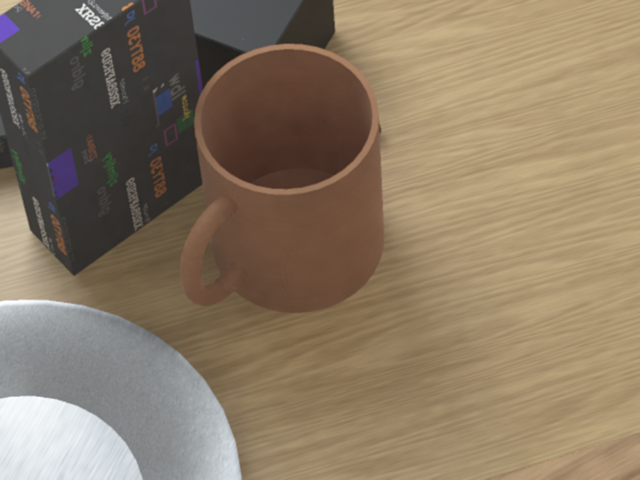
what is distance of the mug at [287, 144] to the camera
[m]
approx. 1.31 metres
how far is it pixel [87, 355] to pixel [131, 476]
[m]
approx. 0.07 metres
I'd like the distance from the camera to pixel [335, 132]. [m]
approx. 1.29 metres
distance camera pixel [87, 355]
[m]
approx. 1.26 metres
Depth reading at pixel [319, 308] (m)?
approx. 1.29 metres
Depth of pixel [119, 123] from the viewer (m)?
approx. 1.24 metres
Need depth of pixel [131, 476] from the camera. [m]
approx. 1.24 metres
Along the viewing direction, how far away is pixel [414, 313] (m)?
approx. 1.28 metres
